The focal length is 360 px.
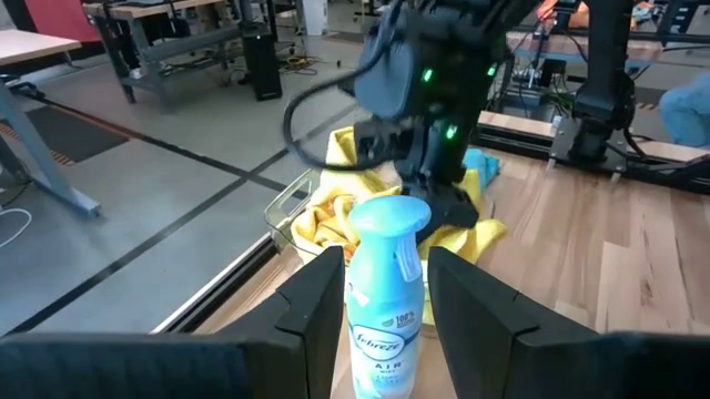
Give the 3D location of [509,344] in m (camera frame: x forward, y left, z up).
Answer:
(0.061, -0.026, -0.024)

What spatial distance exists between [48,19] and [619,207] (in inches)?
204.99

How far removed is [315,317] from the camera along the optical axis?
6.4 centimetres

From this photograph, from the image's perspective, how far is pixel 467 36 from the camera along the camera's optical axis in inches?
10.39

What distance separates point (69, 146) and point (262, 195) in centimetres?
185.2

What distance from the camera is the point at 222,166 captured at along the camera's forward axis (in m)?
2.515

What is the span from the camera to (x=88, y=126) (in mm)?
3133

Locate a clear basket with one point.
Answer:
(286, 200)

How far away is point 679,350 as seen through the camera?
1.41 inches

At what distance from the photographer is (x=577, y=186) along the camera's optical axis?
637 millimetres

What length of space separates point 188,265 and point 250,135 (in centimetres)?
141.6

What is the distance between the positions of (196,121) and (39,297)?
192.2cm

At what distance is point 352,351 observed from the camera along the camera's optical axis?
11.62 inches

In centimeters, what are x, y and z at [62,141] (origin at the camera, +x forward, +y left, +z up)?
(292.3, 242.4, 50.5)

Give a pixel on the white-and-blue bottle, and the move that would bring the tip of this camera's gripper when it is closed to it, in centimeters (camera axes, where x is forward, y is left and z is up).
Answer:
(385,278), offset (11.7, -0.8, -2.9)

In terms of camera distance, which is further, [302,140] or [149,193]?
[302,140]

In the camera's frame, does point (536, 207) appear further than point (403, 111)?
Yes

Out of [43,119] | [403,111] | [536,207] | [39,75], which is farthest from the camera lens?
[39,75]

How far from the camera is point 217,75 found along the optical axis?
4120 mm
